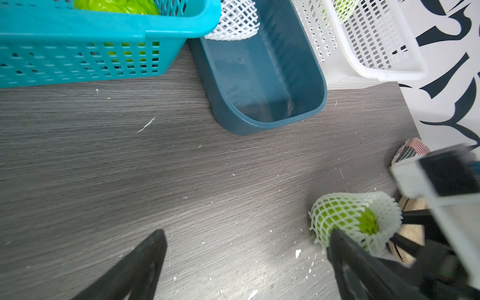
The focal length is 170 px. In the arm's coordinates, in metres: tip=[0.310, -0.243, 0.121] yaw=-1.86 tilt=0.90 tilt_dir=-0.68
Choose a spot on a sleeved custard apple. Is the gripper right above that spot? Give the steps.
Sleeved custard apple: pixel (348, 221)
Where the gripper would land: (203, 224)
Gap right in the image ≈ 0.151 m
Gap up in the image ≈ 0.002 m
Image right, in the arm's axes = (cos(yaw), sin(yaw)) = (cos(-1.86), sin(-1.86)) = (-0.285, -0.958)
Image up, in the arm's axes = (-sin(yaw), cos(yaw)) = (0.958, -0.285)
Move = gap right · image right + gap up · image up = 0.151 · (-0.285, -0.958) + 0.002 · (0.958, -0.285) = (-0.041, -0.145) m
New position = tip + move = (0.310, -0.243) + (-0.041, -0.145) = (0.269, -0.388) m
Distance to move = √((-0.041)² + (-0.145)²) = 0.151 m
Lined up (within 0.02 m)? 0.151 ≥ 0.02, so no
